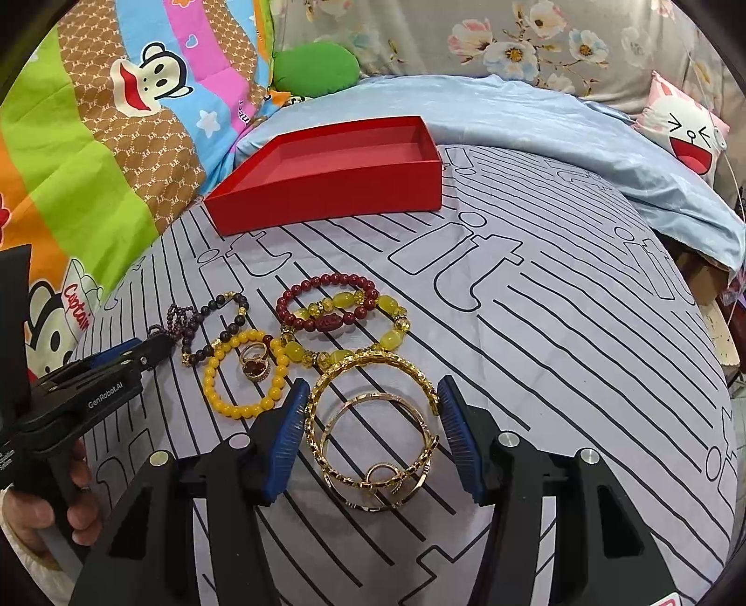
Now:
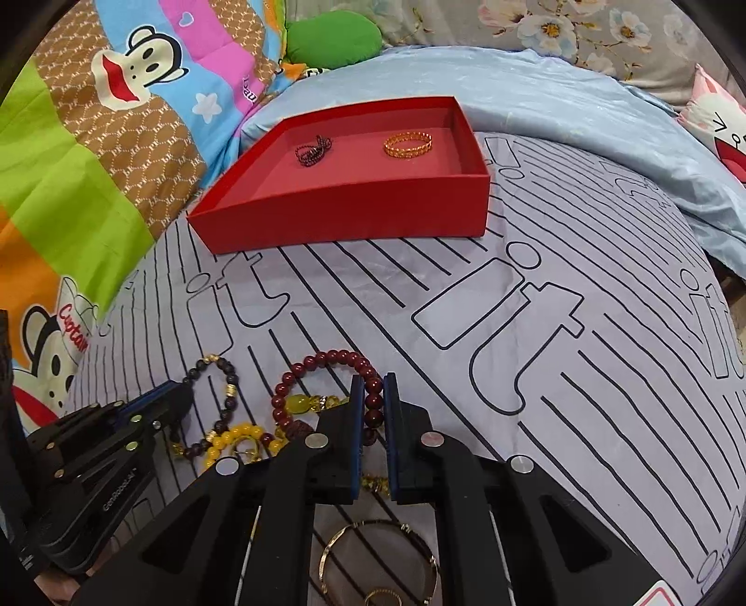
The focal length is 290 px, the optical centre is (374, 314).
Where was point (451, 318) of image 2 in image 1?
[417, 257]
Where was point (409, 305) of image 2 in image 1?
[385, 251]
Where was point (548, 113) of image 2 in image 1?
[500, 126]
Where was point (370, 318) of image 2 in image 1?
[356, 260]
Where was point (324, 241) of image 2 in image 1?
[317, 219]
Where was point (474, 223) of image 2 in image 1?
[433, 198]
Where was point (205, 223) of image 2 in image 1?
[220, 206]
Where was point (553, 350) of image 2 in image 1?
[499, 272]
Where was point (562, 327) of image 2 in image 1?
[505, 259]
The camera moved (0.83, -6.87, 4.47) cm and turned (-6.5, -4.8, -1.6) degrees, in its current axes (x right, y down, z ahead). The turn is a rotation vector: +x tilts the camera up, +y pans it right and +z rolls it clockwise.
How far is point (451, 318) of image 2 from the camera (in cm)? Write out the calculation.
In image 1: (417, 257)
Lens distortion: small
With the camera's turn undone = (417, 257) rotated by (6.5, 4.8, 1.6) degrees = (446, 222)
Parallax in y = 222 - 318 = -96 px
Pixels from centre = 222 - 314 = -92 px
Depth = (focal length * move down - pixels from centre * move ahead) / parallax = (290 * (-6.87) - (-92) * 4.47) / (-96) = (-1992.3 - (-411.24)) / (-96) = -1581.06 / (-96) = 16.5 cm
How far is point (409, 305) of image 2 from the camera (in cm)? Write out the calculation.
In image 1: (385, 251)
Lens distortion: small
With the camera's turn undone = (385, 251) rotated by (6.5, 4.8, 1.6) degrees = (413, 216)
Parallax in y = 216 - 305 = -89 px
Pixels from centre = 216 - 314 = -98 px
Depth = (focal length * move down - pixels from centre * move ahead) / parallax = (290 * (-6.87) - (-98) * 4.47) / (-89) = (-1992.3 - (-438.06)) / (-89) = -1554.24 / (-89) = 17.5 cm
